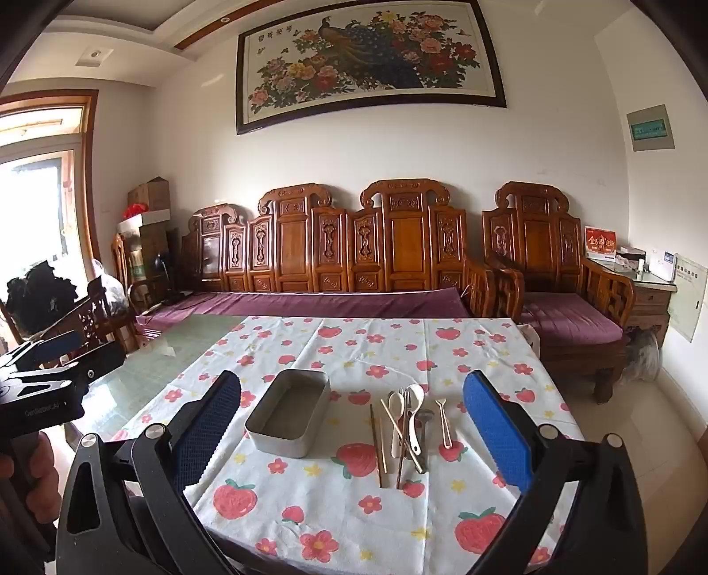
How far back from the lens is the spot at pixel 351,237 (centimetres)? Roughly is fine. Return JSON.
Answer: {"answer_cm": 160}
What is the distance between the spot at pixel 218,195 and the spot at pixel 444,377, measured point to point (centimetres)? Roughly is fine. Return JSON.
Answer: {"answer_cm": 198}
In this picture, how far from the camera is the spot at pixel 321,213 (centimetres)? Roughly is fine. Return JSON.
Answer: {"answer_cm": 163}
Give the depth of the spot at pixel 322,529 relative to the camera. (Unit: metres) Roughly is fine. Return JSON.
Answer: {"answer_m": 0.29}
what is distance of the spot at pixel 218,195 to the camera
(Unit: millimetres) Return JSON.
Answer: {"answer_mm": 1800}
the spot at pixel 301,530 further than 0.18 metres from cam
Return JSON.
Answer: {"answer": true}
